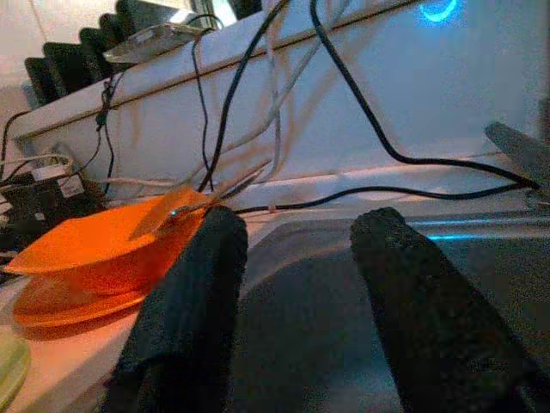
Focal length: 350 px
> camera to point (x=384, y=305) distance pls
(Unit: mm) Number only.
76
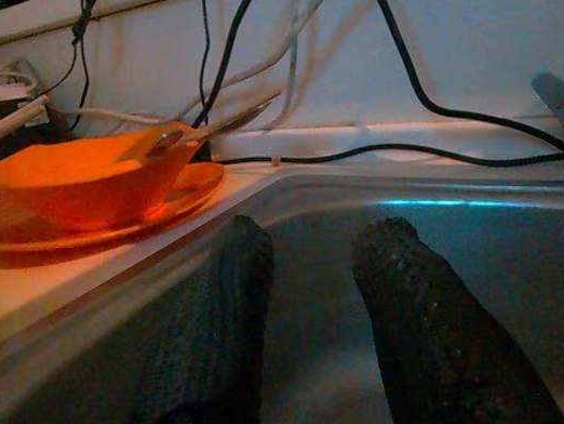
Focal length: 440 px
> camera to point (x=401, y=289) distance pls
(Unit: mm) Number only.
76
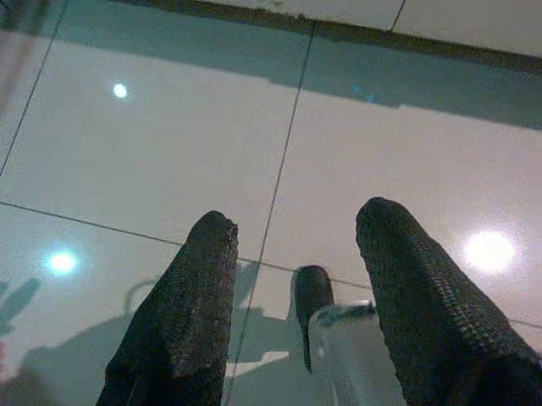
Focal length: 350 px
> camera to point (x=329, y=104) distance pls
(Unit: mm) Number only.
667
